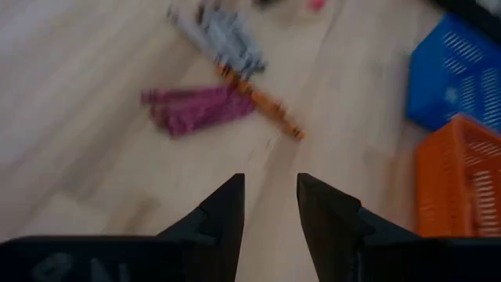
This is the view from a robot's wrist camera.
Tell me how much farther the gripper must advance to line up with the orange basket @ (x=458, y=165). Report lengths in centimetres. Use a full sentence.
The gripper's remaining advance to be level with the orange basket is 12.5 centimetres.
side-to-side offset of the orange basket from fingertips
Report lengths in centimetres. Use a full sentence.
The side offset from the fingertips to the orange basket works out to 18.8 centimetres right.
